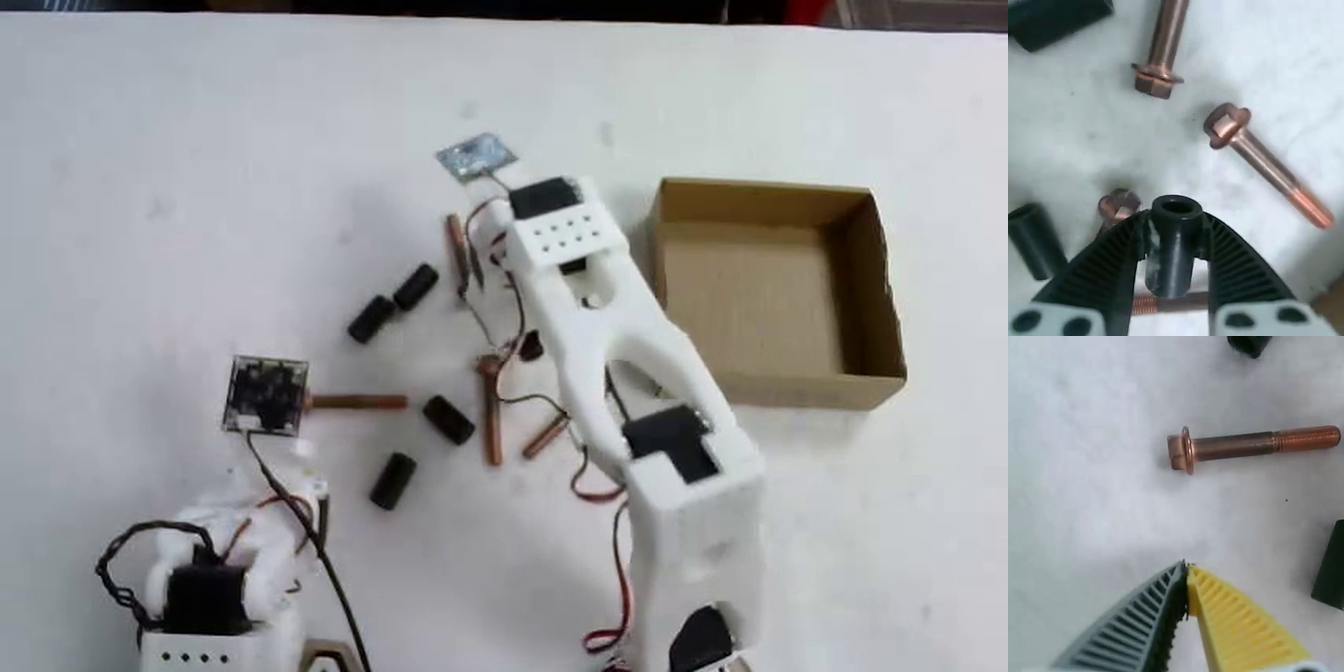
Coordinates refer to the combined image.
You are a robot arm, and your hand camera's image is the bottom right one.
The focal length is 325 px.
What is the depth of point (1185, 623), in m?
0.135
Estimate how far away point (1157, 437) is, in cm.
15.1
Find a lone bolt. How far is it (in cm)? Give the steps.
Pixel: (1254, 447)
Edges: (1168, 451), (1316, 449)
Size in the image = √((1316 − 1168)² + (451 − 449)²) = 148 px
Real size ≈ 6.4 cm
Depth = focal length × real size ÷ size in the image = 325 × 6.4 ÷ 148 = 14.1 cm
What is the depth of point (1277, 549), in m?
0.139
